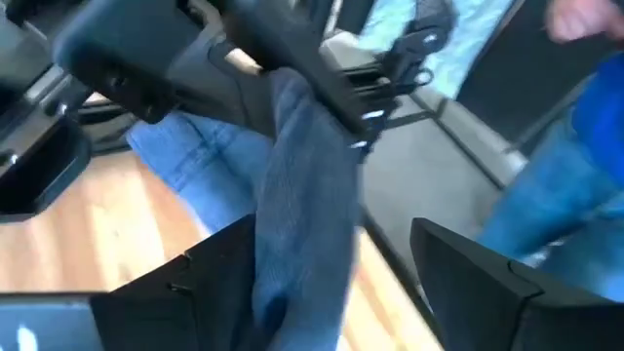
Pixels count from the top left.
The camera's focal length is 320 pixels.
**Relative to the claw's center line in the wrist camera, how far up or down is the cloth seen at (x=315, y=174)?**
2.3 cm up.

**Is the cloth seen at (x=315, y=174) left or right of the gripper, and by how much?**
1.0 cm left.

